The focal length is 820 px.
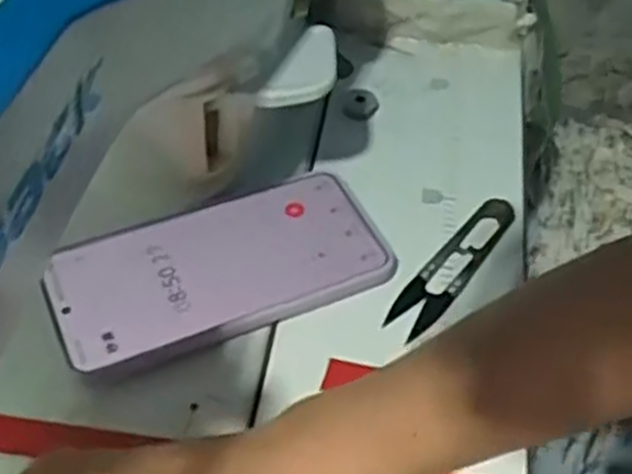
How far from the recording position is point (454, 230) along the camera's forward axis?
0.441 m

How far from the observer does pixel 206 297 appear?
1.270ft

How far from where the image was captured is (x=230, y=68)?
362 millimetres

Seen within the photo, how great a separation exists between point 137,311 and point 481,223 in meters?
0.187

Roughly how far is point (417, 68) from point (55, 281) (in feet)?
0.875

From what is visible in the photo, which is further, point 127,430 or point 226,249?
point 226,249

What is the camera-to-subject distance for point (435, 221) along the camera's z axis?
0.447 meters

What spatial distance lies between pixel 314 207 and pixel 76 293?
0.124 m

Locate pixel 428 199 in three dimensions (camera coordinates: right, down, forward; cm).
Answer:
(6.3, -2.1, 45.7)

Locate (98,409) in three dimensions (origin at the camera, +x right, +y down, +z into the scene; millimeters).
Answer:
(-92, 73, 358)

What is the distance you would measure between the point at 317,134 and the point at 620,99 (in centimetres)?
152.1

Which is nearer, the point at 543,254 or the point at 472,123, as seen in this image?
the point at 472,123

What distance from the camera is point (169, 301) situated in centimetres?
38.4

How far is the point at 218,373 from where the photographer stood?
37.6 cm

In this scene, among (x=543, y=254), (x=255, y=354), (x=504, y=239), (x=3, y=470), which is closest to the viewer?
(x=3, y=470)

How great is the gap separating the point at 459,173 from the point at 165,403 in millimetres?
212

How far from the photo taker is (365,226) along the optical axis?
42.4 centimetres

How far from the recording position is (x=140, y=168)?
41.7 cm

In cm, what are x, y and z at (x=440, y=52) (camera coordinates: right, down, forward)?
(8.2, -12.2, 53.7)

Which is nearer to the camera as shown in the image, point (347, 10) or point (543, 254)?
point (347, 10)

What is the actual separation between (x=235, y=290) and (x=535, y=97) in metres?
0.265

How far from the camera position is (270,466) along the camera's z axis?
0.268 metres

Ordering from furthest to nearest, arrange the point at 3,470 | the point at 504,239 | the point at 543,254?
the point at 543,254 → the point at 504,239 → the point at 3,470
